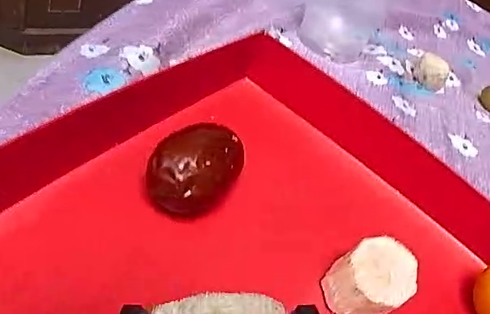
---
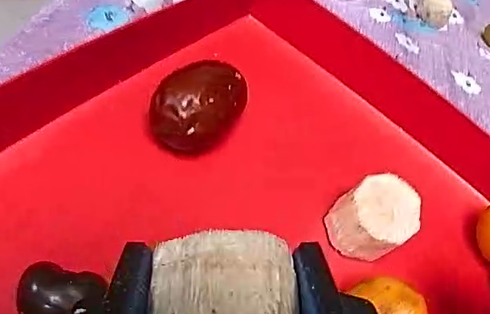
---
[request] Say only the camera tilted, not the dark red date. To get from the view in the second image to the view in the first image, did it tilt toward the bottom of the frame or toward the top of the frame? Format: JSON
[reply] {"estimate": "toward the top of the frame"}
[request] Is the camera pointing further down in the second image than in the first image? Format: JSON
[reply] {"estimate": "yes"}
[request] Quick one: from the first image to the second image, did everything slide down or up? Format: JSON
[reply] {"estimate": "up"}
